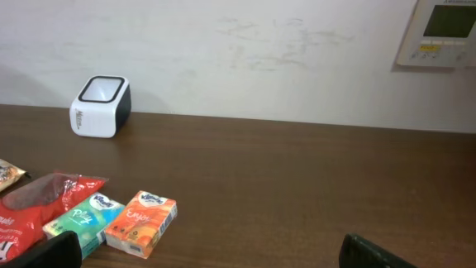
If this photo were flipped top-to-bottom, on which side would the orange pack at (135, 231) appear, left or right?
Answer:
Left.
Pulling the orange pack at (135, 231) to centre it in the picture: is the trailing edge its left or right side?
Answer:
Left.
